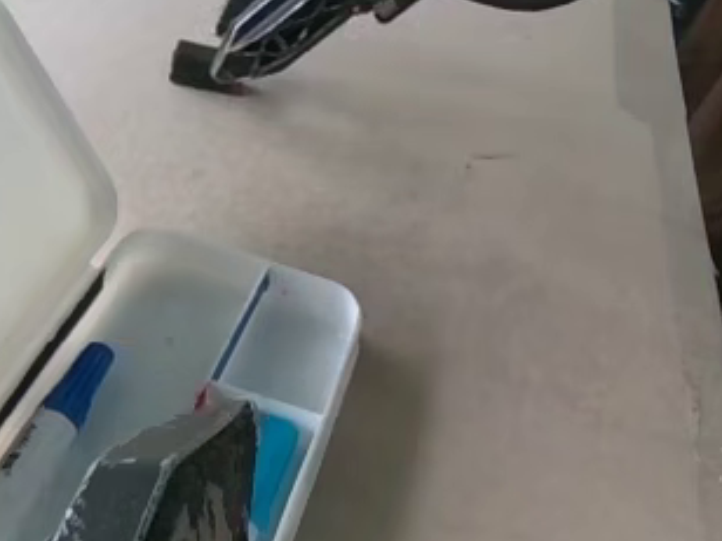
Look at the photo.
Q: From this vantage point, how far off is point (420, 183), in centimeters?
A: 40.2
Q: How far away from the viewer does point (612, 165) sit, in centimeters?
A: 45.3
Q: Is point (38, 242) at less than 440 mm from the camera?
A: yep
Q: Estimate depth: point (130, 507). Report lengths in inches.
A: 2.8
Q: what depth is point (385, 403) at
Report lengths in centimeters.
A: 29.7
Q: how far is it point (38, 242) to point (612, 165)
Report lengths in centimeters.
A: 28.2
